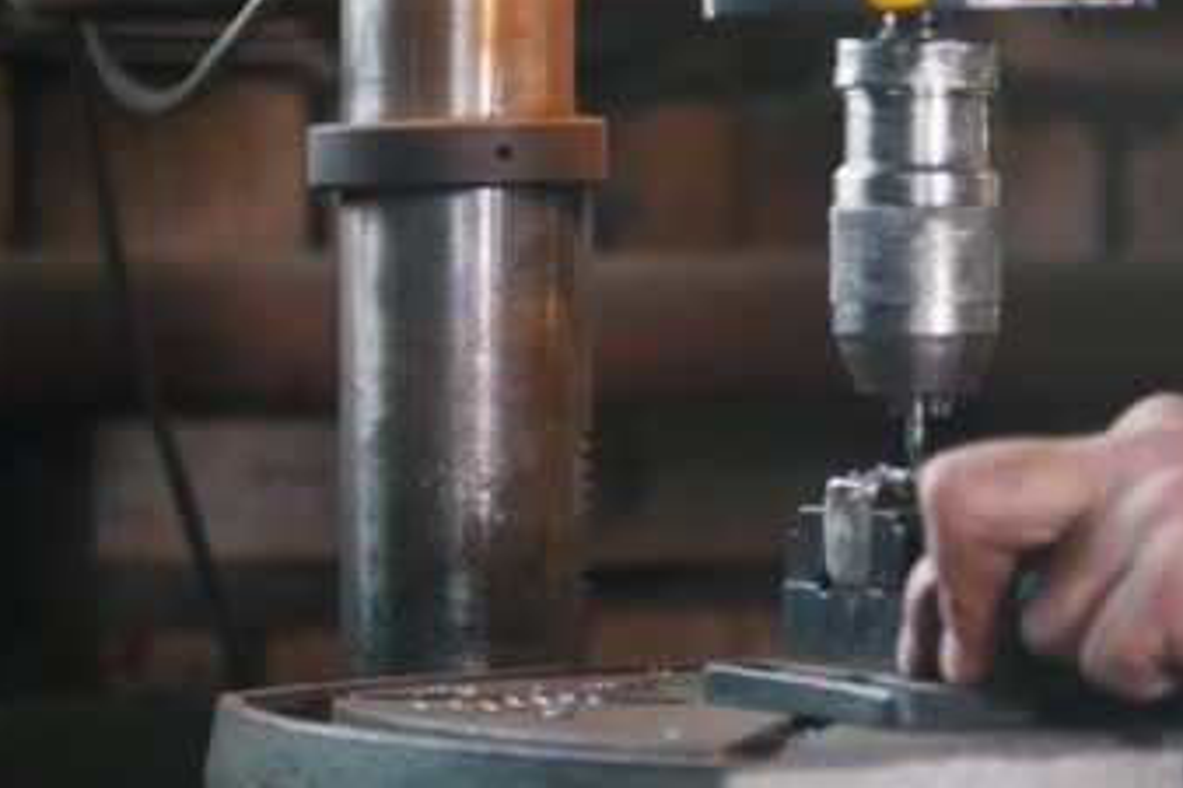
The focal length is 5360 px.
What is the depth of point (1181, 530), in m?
1.565
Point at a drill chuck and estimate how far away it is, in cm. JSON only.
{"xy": [915, 218], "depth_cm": 165.7}
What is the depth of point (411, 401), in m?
1.917
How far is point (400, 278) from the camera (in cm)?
192.3
